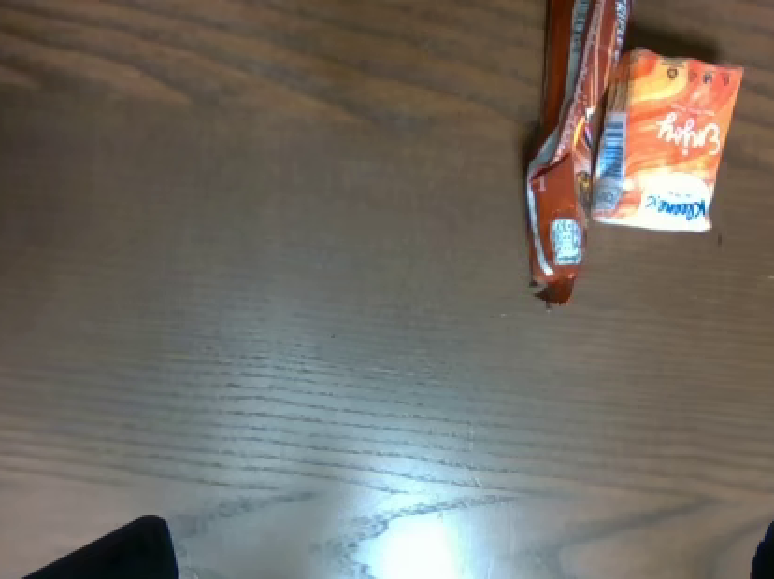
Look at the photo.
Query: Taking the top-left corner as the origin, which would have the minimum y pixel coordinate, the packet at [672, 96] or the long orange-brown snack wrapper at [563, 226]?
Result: the packet
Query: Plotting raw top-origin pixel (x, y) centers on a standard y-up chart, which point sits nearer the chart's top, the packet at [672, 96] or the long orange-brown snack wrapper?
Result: the long orange-brown snack wrapper
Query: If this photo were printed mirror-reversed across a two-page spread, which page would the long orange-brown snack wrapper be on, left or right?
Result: left
